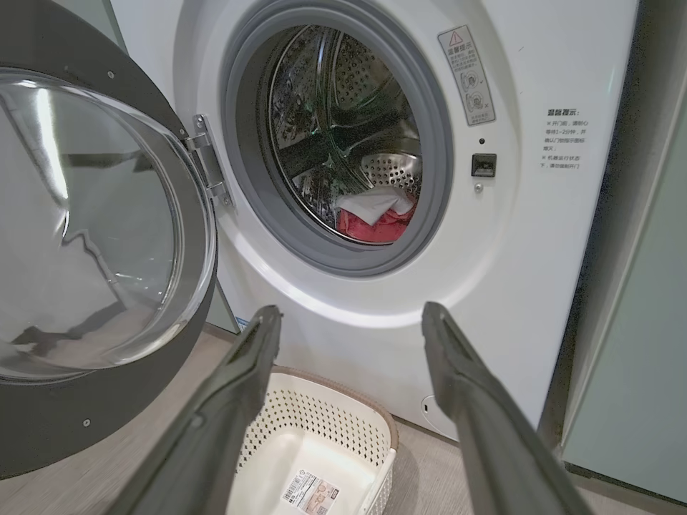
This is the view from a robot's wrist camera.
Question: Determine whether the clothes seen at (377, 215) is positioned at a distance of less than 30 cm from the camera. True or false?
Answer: False.

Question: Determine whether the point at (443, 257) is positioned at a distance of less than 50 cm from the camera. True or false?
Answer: True.

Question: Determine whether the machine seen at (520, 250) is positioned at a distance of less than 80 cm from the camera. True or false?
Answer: True.

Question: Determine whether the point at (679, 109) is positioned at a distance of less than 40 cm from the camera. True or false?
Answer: True.

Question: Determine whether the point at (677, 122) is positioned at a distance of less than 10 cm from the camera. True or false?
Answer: False.

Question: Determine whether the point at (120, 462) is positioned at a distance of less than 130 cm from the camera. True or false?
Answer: True.

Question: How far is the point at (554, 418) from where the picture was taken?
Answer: 49.2 cm.

